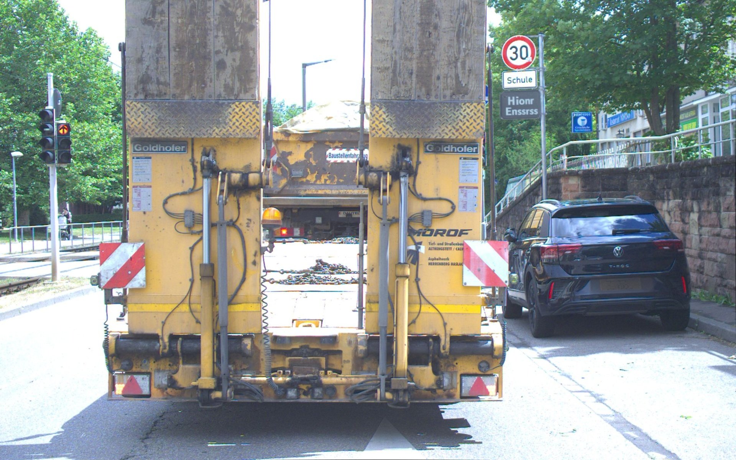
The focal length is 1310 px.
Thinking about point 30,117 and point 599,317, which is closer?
point 599,317

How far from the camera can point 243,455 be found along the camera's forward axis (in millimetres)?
8081

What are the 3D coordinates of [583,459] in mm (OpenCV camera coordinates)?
(1303, 1394, 7855)

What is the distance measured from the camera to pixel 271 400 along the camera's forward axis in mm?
8344

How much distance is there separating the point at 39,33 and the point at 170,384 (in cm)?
5811

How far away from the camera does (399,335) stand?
8253 millimetres

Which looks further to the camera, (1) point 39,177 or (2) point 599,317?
(1) point 39,177

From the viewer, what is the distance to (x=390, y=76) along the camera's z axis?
26.6 ft

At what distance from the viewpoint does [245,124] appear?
8.09 meters

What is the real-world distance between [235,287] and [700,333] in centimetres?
825

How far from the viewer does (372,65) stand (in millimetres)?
8092

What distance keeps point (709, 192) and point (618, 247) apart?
388 cm

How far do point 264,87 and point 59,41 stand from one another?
5888cm

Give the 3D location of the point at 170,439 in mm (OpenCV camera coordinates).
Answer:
(-1276, 1386, 8577)

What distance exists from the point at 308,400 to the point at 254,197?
1.35 metres

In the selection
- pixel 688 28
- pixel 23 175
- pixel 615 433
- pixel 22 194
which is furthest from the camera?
pixel 22 194

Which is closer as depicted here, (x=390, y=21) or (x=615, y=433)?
(x=390, y=21)

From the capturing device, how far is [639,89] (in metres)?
25.6

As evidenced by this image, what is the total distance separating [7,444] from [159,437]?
3.17 feet

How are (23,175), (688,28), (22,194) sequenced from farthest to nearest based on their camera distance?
1. (22,194)
2. (23,175)
3. (688,28)

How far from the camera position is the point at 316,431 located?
8.94 meters

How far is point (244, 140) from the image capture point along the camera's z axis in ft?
26.7

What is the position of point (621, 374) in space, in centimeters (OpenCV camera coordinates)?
(232, 134, 1189)
